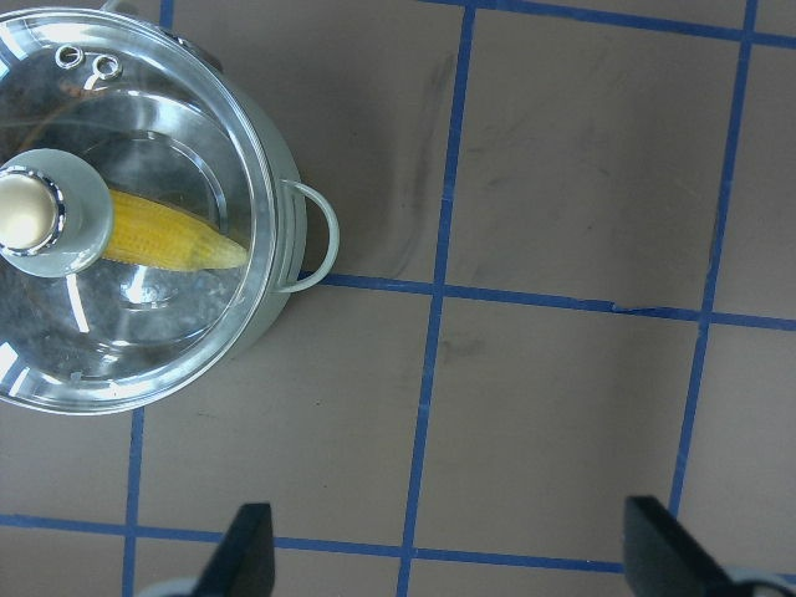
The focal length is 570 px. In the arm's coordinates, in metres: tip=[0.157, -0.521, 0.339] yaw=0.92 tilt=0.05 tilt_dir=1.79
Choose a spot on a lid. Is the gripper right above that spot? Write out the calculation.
Lid: at (162, 101)
Where the gripper would land: (403, 346)
Gap right in the image ~ -0.162 m
Gap up in the image ~ 0.183 m
Image right, in the arm's axes = (cos(yaw), sin(yaw)) = (cos(0.92), sin(0.92)) = (0.606, 0.796)
Image up, in the arm's axes = (-sin(yaw), cos(yaw)) = (-0.796, 0.606)
Move = gap right * image right + gap up * image up = -0.162 * (0.606, 0.796) + 0.183 * (-0.796, 0.606) = (-0.244, -0.018) m
Goal = tip + move = (0.157, -0.521) + (-0.244, -0.018) = (-0.087, -0.539) m
Distance to move = sqrt((-0.244)**2 + (-0.018)**2) = 0.245 m
Lined up (within 0.02 m)? 0.245 >= 0.02, so no
